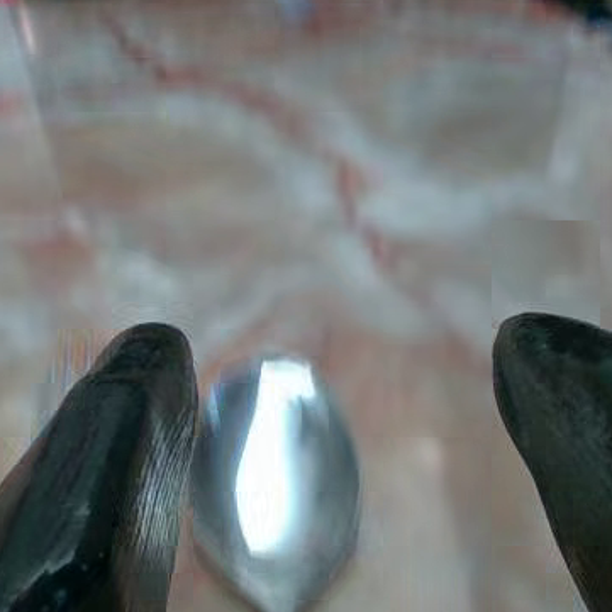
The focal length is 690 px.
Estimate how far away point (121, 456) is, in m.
0.066
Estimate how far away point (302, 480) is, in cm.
14.7
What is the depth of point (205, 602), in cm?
14.0
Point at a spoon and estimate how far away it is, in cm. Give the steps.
Pixel: (277, 480)
Opposite edges: (194, 532), (356, 532)
Size in pixels = 356 - 194 = 162 px
Real size ≈ 3.5 cm
Distance from the camera = focal length · real size / size in pixels = 690 · 3.5 / 162 = 14.9 cm
